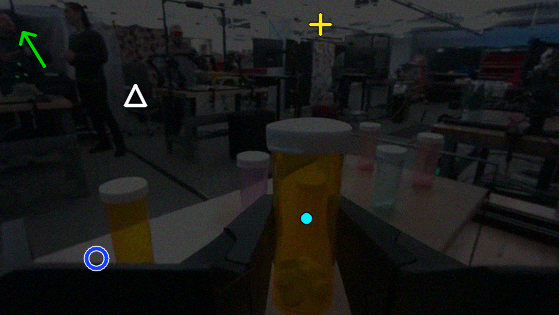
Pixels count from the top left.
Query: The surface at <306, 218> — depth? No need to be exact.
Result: Roughly 9 centimeters.
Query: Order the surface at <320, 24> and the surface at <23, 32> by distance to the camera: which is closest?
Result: The surface at <23, 32>, it seems.
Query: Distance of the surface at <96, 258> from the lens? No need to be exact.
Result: Around 20 centimeters.
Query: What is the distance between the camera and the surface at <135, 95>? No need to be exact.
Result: It's about 372 centimeters away.
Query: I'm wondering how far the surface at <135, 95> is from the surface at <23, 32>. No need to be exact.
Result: My estimate is 122 centimeters.
